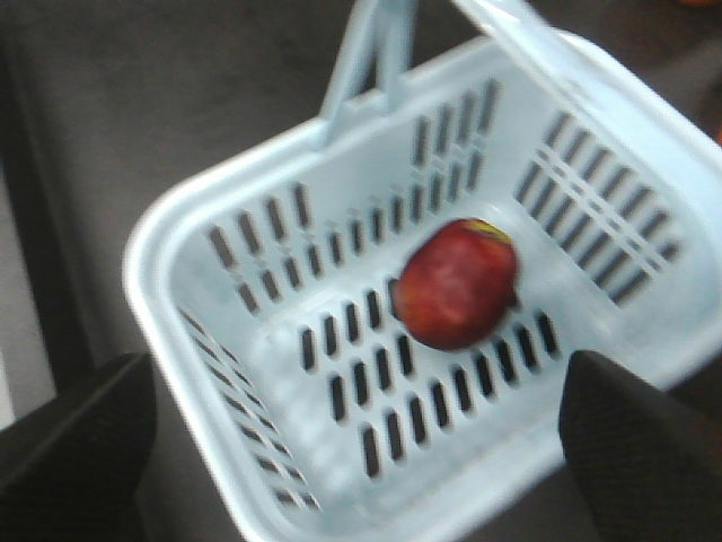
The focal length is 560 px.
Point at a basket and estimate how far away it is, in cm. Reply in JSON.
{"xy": [340, 429], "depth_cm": 36.3}
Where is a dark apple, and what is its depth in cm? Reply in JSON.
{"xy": [455, 287], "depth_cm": 33.0}
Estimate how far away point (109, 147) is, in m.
0.469
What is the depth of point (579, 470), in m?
0.114
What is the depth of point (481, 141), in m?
0.345
